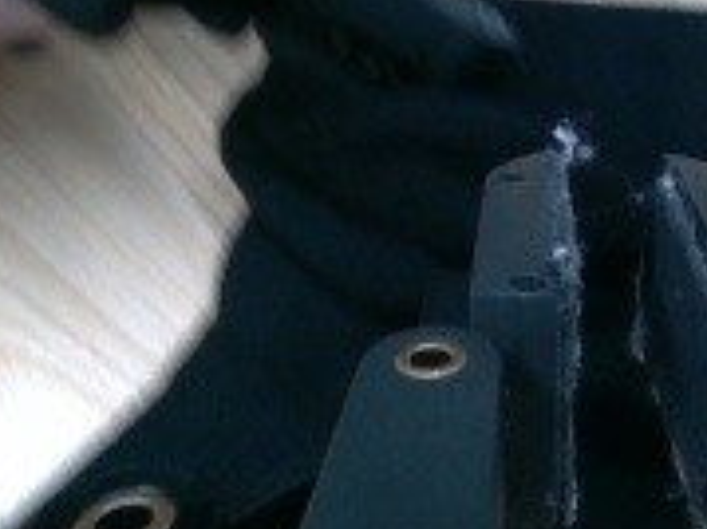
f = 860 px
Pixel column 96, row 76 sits 19.9 cm from the camera.
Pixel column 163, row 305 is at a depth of 16.6 cm.
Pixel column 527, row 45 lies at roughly 16.6 cm from the camera.
